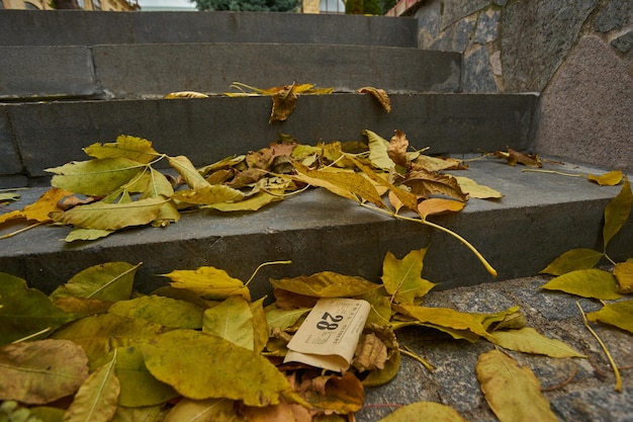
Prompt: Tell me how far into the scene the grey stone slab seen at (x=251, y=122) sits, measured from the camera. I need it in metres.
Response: Its depth is about 0.815 metres.

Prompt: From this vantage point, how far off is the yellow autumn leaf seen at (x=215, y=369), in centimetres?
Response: I'd estimate 34.4 centimetres.

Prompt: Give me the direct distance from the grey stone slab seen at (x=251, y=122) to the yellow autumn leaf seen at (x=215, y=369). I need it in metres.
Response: It comes to 0.571 metres.

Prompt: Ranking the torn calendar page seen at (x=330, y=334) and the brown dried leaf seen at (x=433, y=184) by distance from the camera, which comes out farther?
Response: the brown dried leaf

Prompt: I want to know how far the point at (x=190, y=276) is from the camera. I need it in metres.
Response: The depth is 0.410 metres.

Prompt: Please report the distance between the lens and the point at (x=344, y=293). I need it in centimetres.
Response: About 45.8 centimetres.

